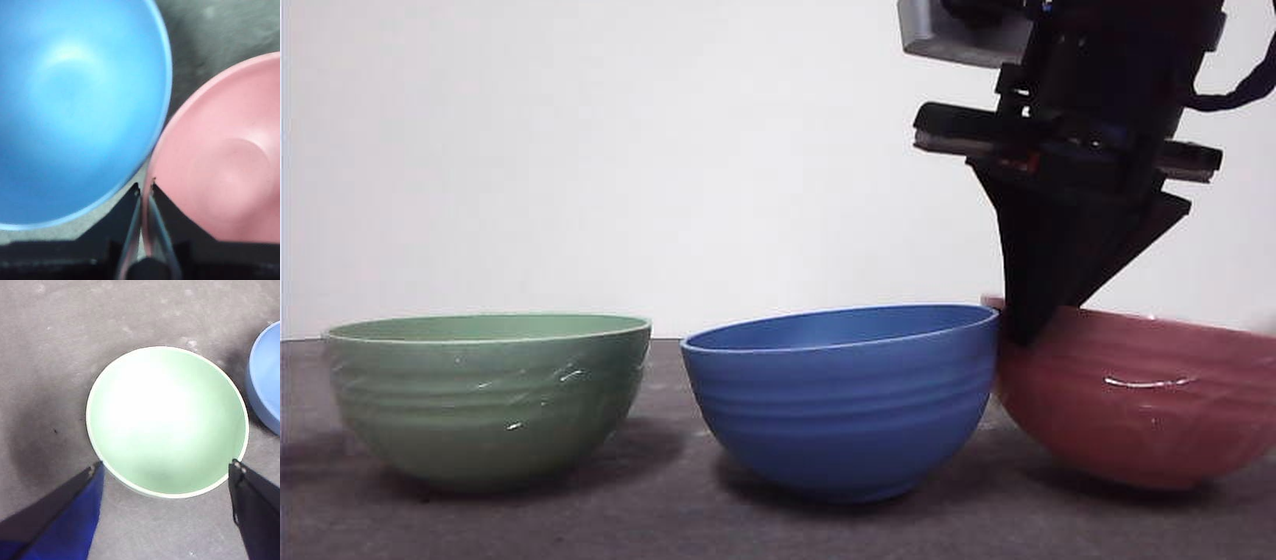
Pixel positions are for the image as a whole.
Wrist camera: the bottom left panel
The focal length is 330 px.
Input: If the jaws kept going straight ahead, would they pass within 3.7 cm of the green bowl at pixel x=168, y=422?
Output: nope
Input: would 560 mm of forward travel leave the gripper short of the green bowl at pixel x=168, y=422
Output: nope
